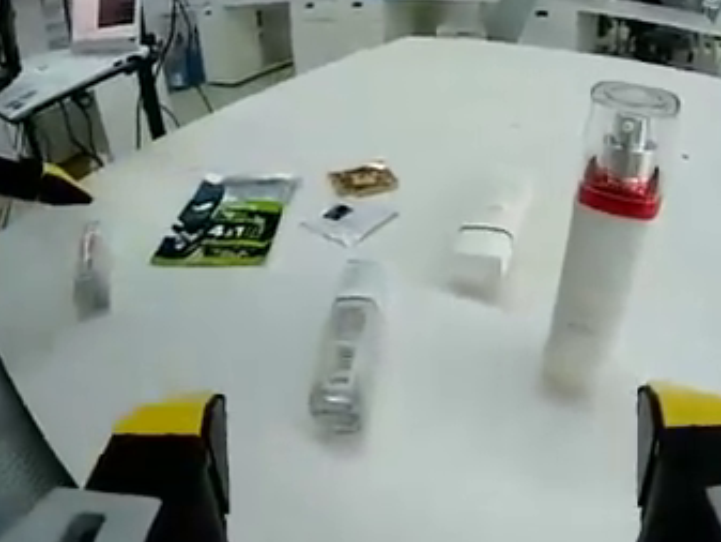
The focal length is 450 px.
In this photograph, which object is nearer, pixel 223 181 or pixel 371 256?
pixel 371 256

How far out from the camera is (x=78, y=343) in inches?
12.11

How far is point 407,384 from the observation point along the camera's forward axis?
261 millimetres

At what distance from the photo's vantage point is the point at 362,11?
97.90 inches

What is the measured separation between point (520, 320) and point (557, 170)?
0.774 feet

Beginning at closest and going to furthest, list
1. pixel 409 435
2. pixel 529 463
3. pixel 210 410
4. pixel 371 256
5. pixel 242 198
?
pixel 210 410 < pixel 529 463 < pixel 409 435 < pixel 371 256 < pixel 242 198

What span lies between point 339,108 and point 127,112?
174.6 centimetres

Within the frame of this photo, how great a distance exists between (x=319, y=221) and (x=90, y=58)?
0.606m

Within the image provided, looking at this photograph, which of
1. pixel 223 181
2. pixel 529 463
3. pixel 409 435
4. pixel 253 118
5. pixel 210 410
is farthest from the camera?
pixel 253 118

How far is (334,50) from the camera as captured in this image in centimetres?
276.2

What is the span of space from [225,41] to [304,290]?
376.1 centimetres

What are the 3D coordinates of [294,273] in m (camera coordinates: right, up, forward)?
(-0.052, -0.002, 0.356)

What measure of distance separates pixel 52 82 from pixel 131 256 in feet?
1.472

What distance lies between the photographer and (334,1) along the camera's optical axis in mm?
2542

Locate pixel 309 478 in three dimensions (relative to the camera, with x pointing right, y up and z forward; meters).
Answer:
(-0.030, -0.109, 0.219)

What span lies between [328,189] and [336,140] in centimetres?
13.1

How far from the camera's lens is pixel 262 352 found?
0.293 metres

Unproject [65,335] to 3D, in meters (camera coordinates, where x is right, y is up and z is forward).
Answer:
(-0.245, -0.062, 0.315)

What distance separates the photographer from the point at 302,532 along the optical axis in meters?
0.195

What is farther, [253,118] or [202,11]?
[202,11]

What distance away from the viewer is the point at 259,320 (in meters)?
0.318

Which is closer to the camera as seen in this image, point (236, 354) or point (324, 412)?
point (324, 412)

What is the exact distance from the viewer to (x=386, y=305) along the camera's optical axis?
0.290 metres
